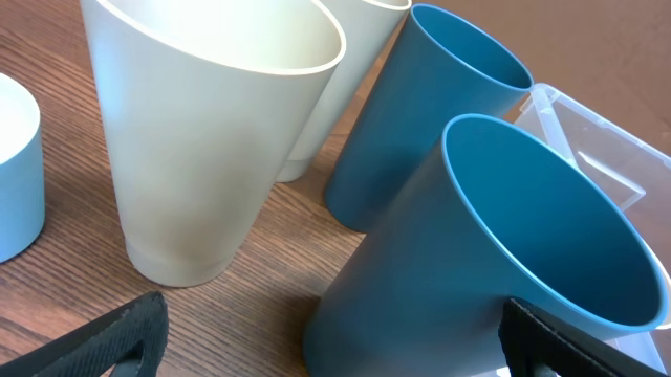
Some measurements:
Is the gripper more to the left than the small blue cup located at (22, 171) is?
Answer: No
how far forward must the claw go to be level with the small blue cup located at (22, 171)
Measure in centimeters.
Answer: Looks like 6.7 centimeters.
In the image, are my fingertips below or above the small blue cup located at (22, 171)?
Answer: The fingertips appear below the small blue cup located at (22, 171) in the image.
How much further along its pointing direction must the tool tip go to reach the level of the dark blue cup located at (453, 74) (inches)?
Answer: Around 5.0 inches to go.
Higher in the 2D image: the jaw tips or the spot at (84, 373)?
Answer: The jaw tips are higher in the 2D image.
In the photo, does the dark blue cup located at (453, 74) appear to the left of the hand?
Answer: No
